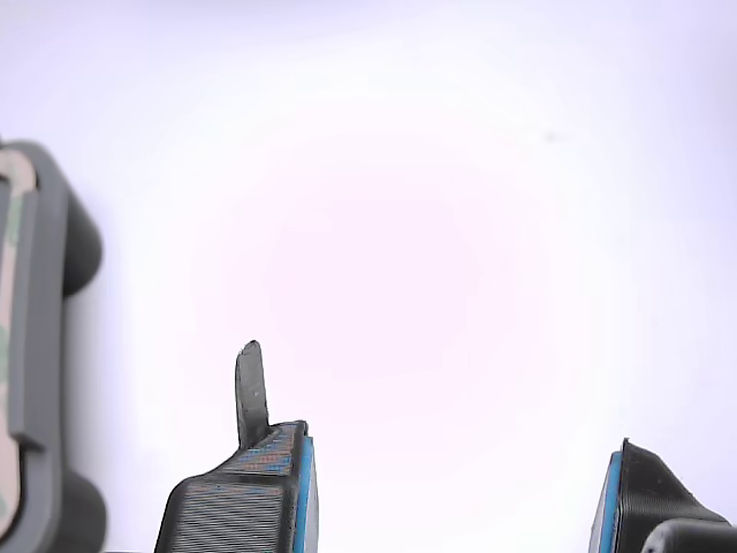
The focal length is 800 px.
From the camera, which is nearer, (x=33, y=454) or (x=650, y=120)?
(x=33, y=454)

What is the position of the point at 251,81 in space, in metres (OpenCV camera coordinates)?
(-0.060, -0.099, 0.352)

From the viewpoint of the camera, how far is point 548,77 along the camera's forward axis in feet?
1.131

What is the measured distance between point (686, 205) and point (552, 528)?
5.84 inches

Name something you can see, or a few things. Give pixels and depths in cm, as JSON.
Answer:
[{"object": "box", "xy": [47, 323], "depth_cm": 24.8}]

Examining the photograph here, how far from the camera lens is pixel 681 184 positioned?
0.319 m

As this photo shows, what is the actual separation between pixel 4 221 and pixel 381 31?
0.197 m

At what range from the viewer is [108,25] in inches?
14.81

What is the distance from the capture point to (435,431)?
0.924 ft

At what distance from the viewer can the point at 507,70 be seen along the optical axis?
13.68 inches

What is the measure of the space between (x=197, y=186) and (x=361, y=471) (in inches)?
5.54

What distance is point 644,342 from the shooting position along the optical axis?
29.1 centimetres

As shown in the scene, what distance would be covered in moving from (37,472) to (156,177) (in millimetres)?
151

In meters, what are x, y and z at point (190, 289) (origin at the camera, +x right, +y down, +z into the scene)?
(-0.076, -0.002, 0.310)

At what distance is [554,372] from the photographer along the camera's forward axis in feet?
0.946

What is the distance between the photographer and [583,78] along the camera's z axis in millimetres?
344

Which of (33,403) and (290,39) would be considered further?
(290,39)
